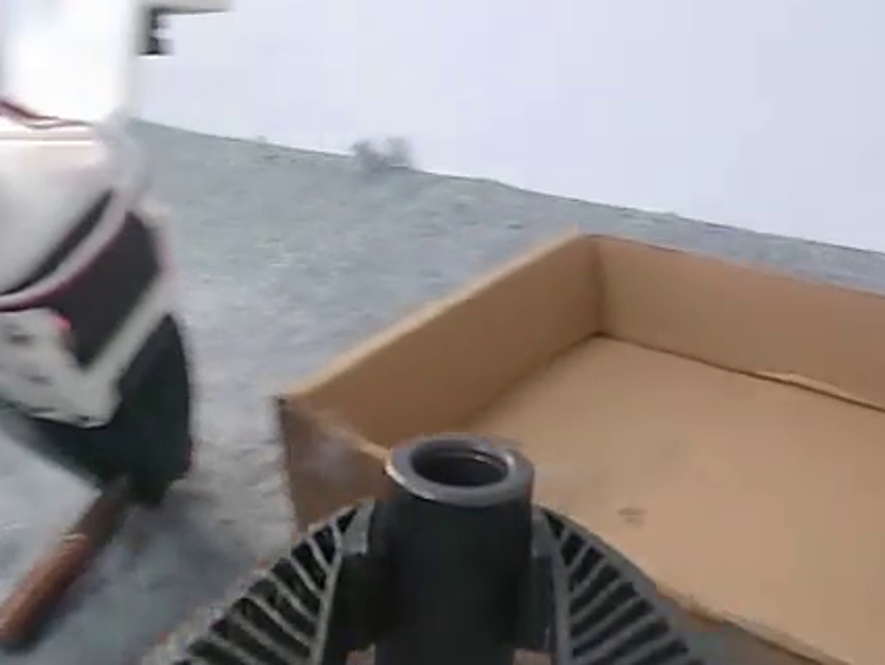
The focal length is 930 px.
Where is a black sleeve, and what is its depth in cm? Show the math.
Location: (449, 634)
Endpoints: (374, 589), (530, 589)
Size in the image = 530 - 374 = 156 px
Physical size ≈ 1.9 cm
Depth = focal length * physical size / size in the image = 930 * 1.9 / 156 = 11.3 cm
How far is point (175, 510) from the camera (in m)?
0.27
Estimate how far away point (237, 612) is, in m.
0.09
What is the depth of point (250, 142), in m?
0.59
